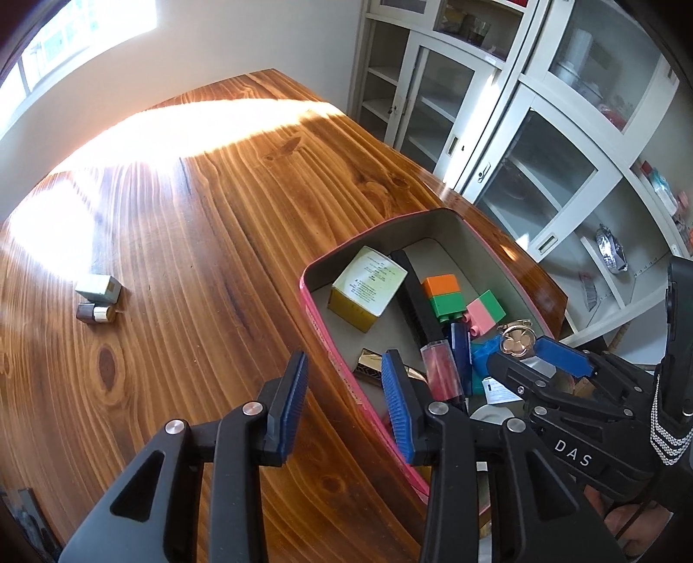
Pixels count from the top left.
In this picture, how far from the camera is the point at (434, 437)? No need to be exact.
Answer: 7 cm
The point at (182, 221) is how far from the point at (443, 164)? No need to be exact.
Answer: 106 cm
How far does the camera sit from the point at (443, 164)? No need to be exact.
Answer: 99 cm
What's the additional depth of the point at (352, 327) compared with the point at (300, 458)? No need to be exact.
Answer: 5 cm
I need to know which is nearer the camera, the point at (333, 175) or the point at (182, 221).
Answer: the point at (182, 221)
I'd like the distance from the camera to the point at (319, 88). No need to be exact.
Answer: 112 cm
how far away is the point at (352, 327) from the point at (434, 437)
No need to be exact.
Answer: 17 cm
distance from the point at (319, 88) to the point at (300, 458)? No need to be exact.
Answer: 154 cm
